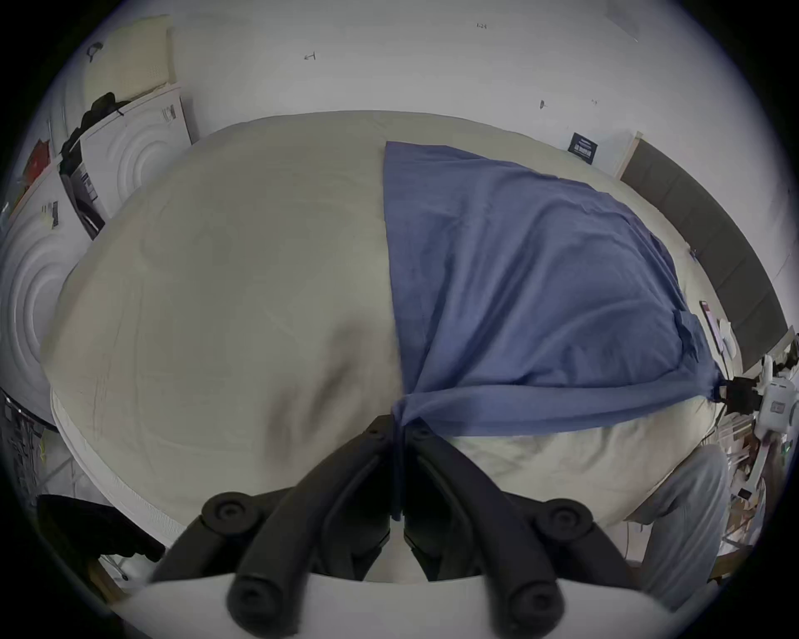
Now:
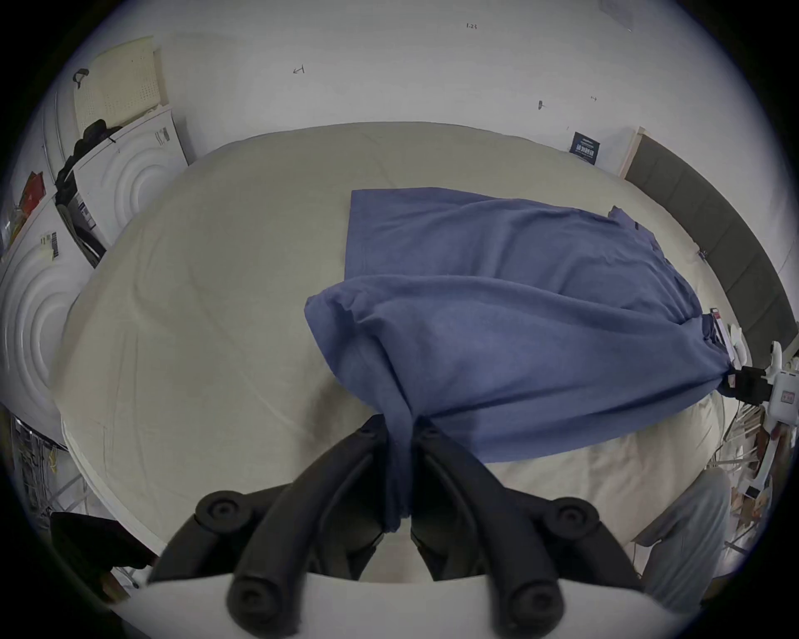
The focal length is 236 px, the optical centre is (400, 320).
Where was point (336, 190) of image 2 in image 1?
[351, 161]
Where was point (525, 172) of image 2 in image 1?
[525, 162]
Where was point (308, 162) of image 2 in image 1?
[321, 139]
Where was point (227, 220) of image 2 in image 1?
[243, 183]
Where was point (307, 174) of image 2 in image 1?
[321, 148]
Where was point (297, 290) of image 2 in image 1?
[320, 235]
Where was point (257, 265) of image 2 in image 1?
[277, 216]
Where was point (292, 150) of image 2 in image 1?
[303, 129]
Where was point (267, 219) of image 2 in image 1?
[285, 182]
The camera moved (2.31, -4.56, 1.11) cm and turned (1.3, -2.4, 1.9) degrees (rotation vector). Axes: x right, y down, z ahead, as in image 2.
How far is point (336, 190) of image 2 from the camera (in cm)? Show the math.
Match in image 1: (351, 161)
Lens distortion: too large to triangulate
Estimated depth ~ 29.6 cm
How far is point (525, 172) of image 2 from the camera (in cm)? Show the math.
Match in image 1: (525, 162)
Lens distortion: too large to triangulate
Estimated depth ~ 39.3 cm
